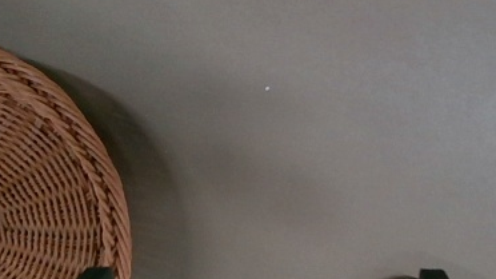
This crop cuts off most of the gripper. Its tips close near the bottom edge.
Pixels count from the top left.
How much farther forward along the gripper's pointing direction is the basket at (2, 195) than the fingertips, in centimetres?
21.9
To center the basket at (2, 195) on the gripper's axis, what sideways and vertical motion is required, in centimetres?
21.7 to the left / 4.9 down
